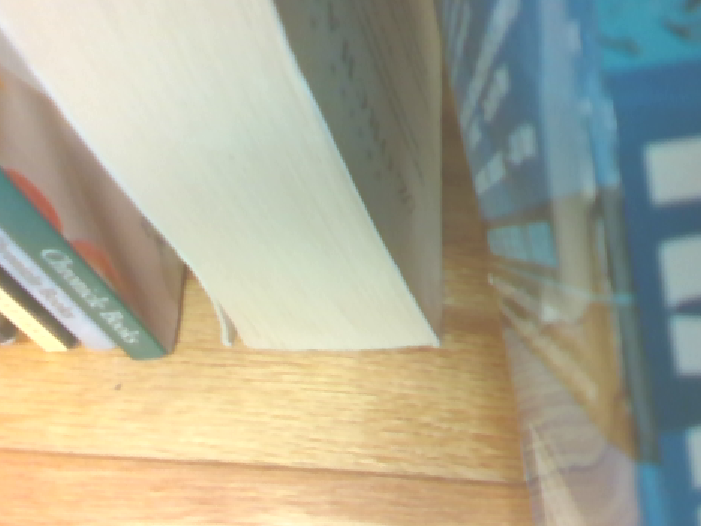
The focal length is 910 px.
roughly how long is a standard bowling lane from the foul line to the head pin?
it's about 18.3 meters, or 60 feet.

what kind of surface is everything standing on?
it's all on a light, warm-toned wood surface with visible grain.

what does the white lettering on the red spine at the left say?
that spine is green, not red

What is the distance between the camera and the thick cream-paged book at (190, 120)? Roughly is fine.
135 millimetres

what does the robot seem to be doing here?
it may be looking over or sorting some books, but no action is clearly visible.

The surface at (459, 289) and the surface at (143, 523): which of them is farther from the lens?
the surface at (459, 289)

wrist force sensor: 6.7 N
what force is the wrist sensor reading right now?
the wrist force sensor reads 6.7 N.

